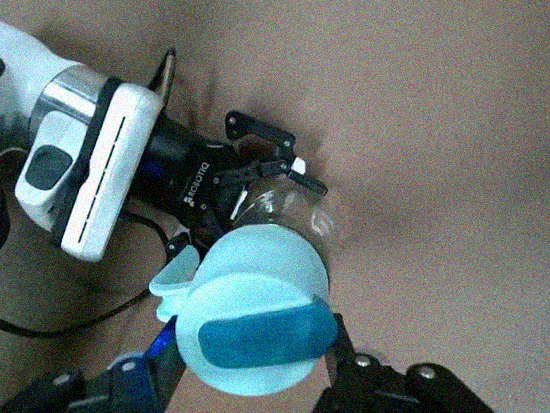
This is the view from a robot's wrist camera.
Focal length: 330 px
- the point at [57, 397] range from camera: 3.5 inches
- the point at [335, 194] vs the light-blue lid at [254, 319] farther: The point at [335, 194]
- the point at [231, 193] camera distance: 11.3 inches
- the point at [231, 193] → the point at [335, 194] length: 3.8 inches
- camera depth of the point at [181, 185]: 10.7 inches
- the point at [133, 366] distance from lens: 4.0 inches
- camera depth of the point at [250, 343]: 4.9 inches
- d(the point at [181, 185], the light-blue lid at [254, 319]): 7.0 inches
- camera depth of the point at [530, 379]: 12.6 inches
